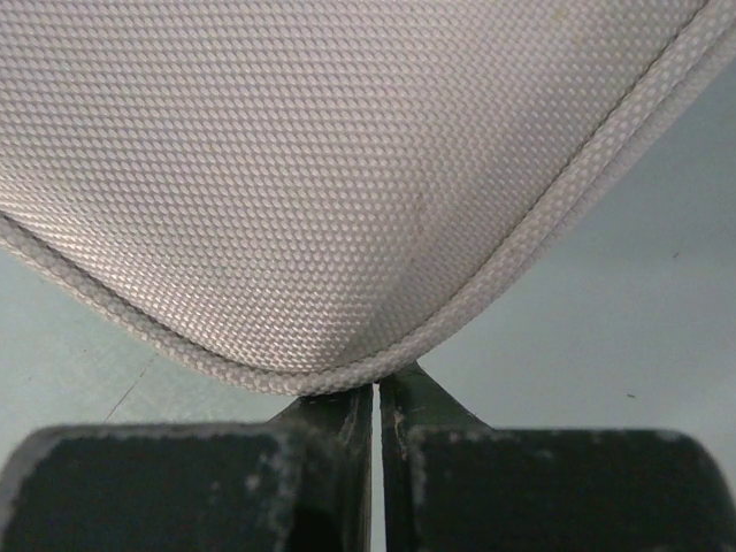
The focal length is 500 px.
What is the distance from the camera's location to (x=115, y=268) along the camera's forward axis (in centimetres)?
9.3

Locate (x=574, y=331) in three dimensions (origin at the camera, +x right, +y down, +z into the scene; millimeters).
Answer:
(76, 20, 180)

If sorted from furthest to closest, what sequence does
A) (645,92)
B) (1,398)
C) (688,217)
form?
(1,398), (688,217), (645,92)

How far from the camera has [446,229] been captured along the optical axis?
87mm

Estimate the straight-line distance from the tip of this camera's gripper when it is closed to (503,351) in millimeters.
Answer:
61

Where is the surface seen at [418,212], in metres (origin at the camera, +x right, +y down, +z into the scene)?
(0.009, -0.011, 0.085)

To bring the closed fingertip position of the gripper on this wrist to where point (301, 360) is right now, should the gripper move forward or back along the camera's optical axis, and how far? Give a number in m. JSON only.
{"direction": "back", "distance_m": 0.056}

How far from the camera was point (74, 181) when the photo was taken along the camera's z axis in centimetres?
8.9

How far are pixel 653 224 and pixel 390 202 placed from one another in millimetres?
123

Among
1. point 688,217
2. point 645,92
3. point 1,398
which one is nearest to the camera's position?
point 645,92

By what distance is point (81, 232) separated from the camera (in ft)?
0.300

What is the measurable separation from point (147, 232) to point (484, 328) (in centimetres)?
12.8

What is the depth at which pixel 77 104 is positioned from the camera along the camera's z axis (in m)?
0.086

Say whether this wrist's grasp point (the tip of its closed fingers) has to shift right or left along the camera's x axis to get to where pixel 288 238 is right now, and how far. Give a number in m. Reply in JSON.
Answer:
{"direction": "left", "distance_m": 0.017}

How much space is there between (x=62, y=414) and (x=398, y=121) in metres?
0.212

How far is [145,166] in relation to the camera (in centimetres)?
8.8

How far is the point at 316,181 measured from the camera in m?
0.086

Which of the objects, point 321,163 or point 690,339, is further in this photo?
point 690,339

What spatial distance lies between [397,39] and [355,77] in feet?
0.033

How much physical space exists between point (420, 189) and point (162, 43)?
0.050 m

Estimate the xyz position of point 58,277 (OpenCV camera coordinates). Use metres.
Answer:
(-0.059, 0.000, 0.095)

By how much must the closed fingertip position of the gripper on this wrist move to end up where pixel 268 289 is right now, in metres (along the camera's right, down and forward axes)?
(-0.021, -0.015, -0.059)

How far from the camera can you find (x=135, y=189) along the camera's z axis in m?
0.088

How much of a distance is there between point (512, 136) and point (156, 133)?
0.062 meters

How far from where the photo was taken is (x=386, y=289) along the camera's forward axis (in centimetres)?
8.8

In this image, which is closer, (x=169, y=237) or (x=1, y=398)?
(x=169, y=237)
